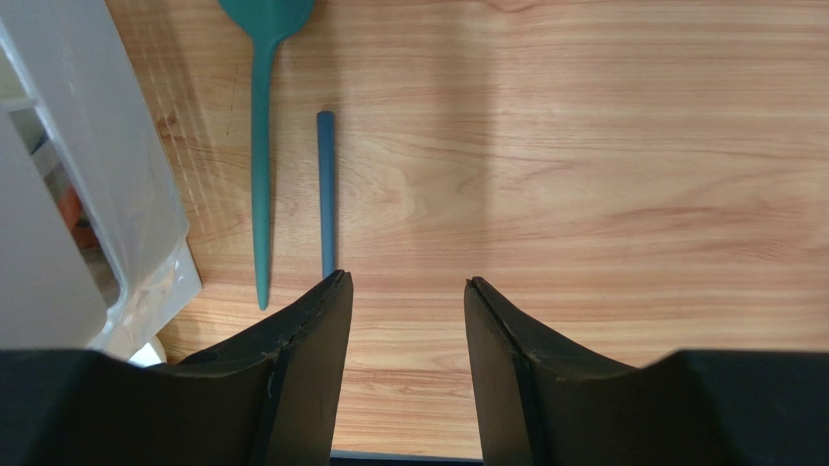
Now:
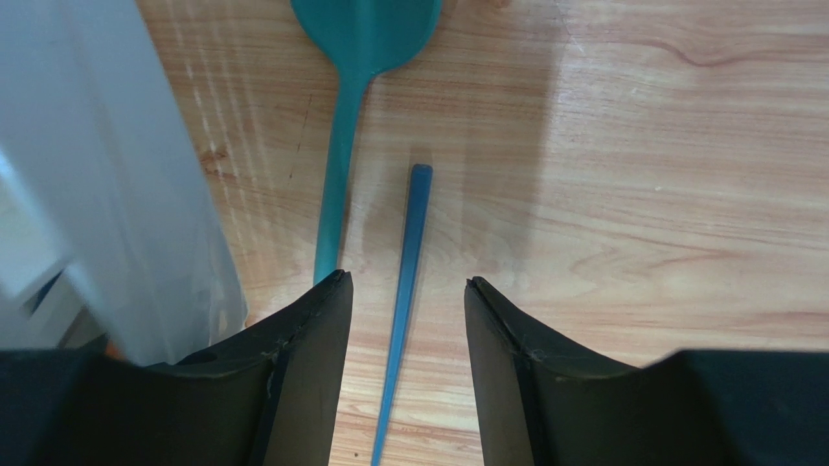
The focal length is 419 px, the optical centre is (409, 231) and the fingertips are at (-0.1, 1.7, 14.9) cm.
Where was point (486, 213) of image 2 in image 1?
[382, 148]
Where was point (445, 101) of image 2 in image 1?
[335, 58]
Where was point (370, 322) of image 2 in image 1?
[304, 263]
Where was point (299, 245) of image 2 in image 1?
[239, 195]
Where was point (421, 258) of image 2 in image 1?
[337, 195]
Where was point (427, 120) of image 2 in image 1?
[324, 74]
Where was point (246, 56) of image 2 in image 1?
[185, 38]
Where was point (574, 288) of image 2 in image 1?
[463, 209]
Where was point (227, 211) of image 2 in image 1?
[179, 170]
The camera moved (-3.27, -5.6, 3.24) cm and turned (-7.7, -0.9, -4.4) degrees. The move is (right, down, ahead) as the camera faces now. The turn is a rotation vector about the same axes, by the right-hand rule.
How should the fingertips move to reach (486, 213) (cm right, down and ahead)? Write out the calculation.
Match in image 1: (382, 148)
Lens distortion: small
Without the rotation = (382, 148) rotated by (7.7, 0.9, 4.4) degrees = (397, 86)
Disparity in y = 86 − 213 = -127 px
Pixels from centre = 86 − 231 = -145 px
Depth = (focal length × move down − pixels from centre × move ahead) / disparity = (419 × (-5.6) − (-145) × 3.24) / (-127) = (-2346.4 − (-469.8)) / (-127) = -1876.6 / (-127) = 14.8 cm
Right of the camera = (x − centre x) × depth / focal length = (486 − 409) × 14.8 / 419 = 2.7 cm
Down from the camera = (y − centre y) × depth / focal length = (213 − 231) × 14.8 / 419 = -0.6 cm
From the fingertips = (right, down, depth) − fingertips = (2.7, -0.6, 14.8) − (-0.1, 1.7, 14.9) = (2.8, -2.3, -0.1) cm
Between the fingers? no
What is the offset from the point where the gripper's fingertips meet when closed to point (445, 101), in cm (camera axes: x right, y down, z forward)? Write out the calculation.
Match in image 1: (335, 58)
Lens distortion: small
Without the rotation = (335, 58) rotated by (7.7, 0.9, 4.4) degrees = (354, -17)
Disparity in y = -17 − 101 = -118 px
Pixels from centre = -17 − 231 = -248 px
Depth = (focal length × move down − pixels from centre × move ahead) / disparity = (419 × (-5.6) − (-248) × 3.24) / (-118) = (-2346.4 − (-803.52)) / (-118) = -1542.88 / (-118) = 13.1 cm
Right of the camera = (x − centre x) × depth / focal length = (445 − 409) × 13.1 / 419 = 1.1 cm
Down from the camera = (y − centre y) × depth / focal length = (101 − 231) × 13.1 / 419 = -4.1 cm
From the fingertips = (right, down, depth) − fingertips = (1.1, -4.1, 13.1) − (-0.1, 1.7, 14.9) = (1.2, -5.8, -1.8) cm
Between the fingers? no
